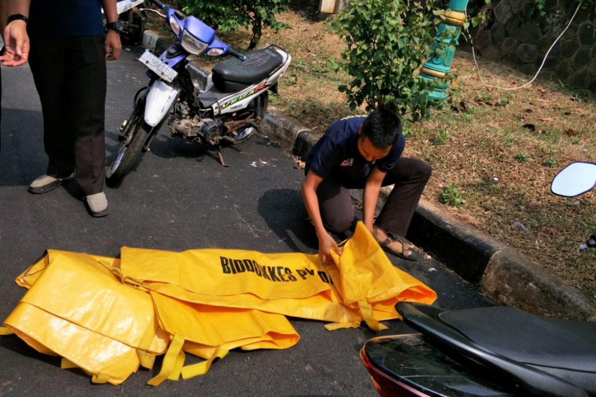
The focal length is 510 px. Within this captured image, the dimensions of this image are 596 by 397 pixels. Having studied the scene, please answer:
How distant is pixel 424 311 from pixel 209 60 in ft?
20.1

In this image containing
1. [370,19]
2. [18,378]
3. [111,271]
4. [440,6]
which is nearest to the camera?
[18,378]

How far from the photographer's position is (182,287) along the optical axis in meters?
2.43

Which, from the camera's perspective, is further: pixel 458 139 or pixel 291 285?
pixel 458 139

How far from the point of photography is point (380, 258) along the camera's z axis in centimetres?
271

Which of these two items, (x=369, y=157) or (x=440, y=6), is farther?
(x=440, y=6)

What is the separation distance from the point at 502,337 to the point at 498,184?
2.99m

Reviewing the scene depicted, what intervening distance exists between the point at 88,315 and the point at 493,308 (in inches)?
61.6

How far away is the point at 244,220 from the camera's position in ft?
11.6

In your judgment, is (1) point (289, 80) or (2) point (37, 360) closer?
(2) point (37, 360)

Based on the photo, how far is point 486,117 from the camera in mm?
5297

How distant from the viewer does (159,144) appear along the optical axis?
179 inches

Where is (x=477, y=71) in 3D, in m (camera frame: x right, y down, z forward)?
(2.39, -1.69, 6.77)

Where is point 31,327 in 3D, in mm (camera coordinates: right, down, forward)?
(-1029, 499, 1963)

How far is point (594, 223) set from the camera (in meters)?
3.53

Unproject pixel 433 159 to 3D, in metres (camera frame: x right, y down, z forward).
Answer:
(1.17, -0.34, 4.38)

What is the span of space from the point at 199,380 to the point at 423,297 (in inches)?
52.8

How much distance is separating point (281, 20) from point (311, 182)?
6.66 m

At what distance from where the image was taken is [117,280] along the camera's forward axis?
2.33 metres

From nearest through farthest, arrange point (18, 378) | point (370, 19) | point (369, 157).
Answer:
point (18, 378) < point (369, 157) < point (370, 19)

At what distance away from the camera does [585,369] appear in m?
1.22

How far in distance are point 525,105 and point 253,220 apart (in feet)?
12.5

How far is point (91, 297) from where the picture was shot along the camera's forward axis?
2113mm
